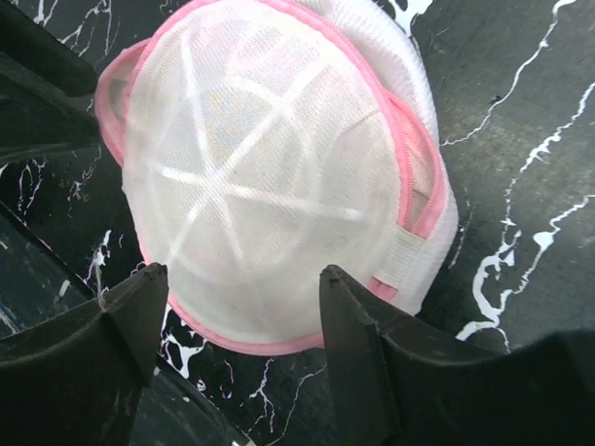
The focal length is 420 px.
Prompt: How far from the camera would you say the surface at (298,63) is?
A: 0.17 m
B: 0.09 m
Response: A: 0.17 m

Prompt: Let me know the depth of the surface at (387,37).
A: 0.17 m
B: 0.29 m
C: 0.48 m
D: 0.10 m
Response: A: 0.17 m

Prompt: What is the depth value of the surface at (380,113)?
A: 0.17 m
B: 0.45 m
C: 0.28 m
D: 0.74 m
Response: A: 0.17 m

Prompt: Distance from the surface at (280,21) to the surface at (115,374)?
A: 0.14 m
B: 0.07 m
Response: A: 0.14 m

